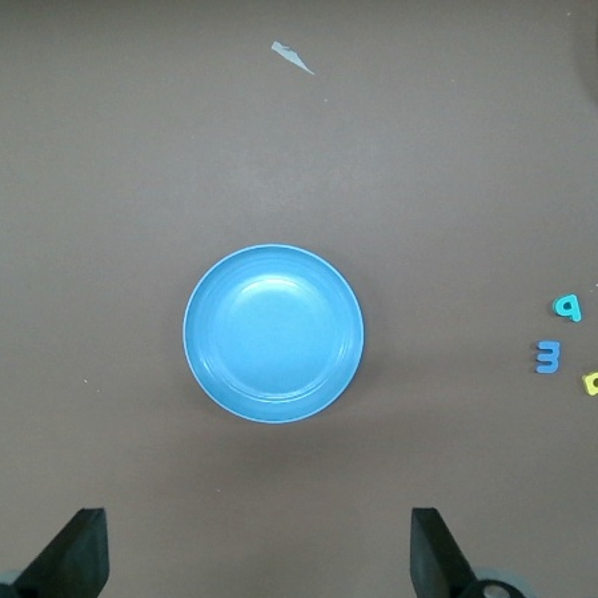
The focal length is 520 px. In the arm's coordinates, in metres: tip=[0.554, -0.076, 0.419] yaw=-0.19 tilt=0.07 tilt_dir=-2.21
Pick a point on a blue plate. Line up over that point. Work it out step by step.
Blue plate: pixel (273, 333)
Spot straight below the gripper: (295, 324)
Error right in the picture ≈ -0.025 m
Error up in the picture ≈ -0.010 m
Picture right, in the arm's axes = (cos(yaw), sin(yaw)) = (cos(-0.19), sin(-0.19)) = (0.982, -0.189)
Picture up, in the arm's axes = (-sin(yaw), cos(yaw)) = (0.189, 0.982)
Move = error right × picture right + error up × picture up = -0.025 × (0.982, -0.189) + (-0.010) × (0.189, 0.982) = (-0.026, -0.005) m
Goal = tip + move = (0.554, -0.076) + (-0.026, -0.005) = (0.528, -0.081) m
Length of the move = √((-0.026)² + (-0.005)²) = 0.026 m
Lined up before the move (within 0.02 m)? 0.026 ≥ 0.02, so no
